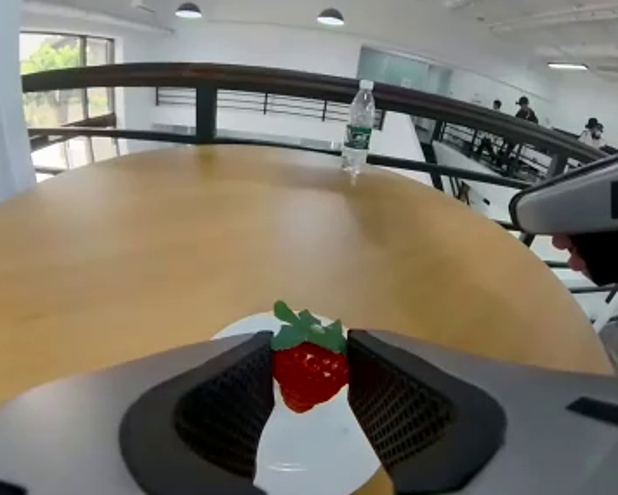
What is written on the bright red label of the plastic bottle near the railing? The label on the bottle is green, not red, and any writing on it is too small to read.
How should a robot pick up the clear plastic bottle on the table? It should grip the bottle gently around the middle and keep it upright, since thin plastic can buckle if squeezed too hard.
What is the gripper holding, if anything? It is holding a red strawberry with green leaves on top between its two black finger pads.
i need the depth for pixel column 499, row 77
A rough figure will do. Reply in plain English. It's about 16 ft away.
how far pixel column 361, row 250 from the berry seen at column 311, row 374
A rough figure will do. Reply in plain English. Estimated: 1 ft.
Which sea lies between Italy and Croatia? The Adriatic Sea lies between Italy and Croatia.
